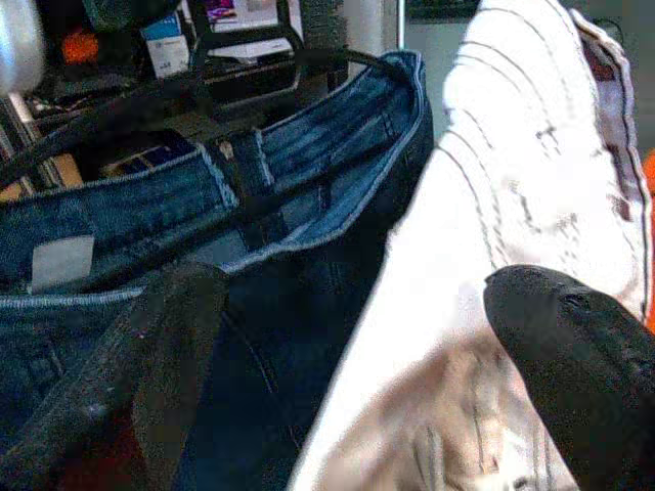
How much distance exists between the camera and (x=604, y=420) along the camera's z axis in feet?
0.22

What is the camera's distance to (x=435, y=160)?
0.436 feet

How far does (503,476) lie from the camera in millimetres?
123

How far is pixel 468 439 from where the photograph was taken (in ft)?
0.40

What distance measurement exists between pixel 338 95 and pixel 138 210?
0.427ft

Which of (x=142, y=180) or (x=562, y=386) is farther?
(x=142, y=180)

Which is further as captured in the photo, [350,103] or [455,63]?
[350,103]

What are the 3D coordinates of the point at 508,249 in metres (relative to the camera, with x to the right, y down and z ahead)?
(0.059, 0.002, 0.134)

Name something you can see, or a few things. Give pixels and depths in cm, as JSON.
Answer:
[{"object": "white shirt", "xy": [512, 205], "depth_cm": 13.9}]

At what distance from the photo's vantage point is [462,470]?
121 millimetres

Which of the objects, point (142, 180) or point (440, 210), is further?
point (142, 180)

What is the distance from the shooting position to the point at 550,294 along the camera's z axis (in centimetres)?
7.9

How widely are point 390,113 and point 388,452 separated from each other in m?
0.20

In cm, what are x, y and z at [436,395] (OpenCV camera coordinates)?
(3.1, 4.3, 11.6)

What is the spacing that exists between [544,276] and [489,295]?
0.059 ft

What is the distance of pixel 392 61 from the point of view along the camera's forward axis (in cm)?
23.6

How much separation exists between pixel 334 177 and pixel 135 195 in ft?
0.36

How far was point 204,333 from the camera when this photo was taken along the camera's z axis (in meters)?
0.09
